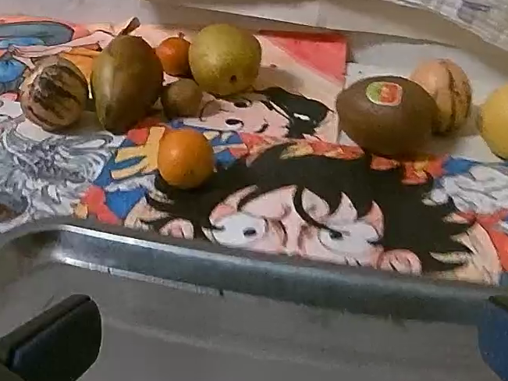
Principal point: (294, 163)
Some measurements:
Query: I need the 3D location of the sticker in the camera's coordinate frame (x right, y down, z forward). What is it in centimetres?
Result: (5.9, -4.1, 36.1)
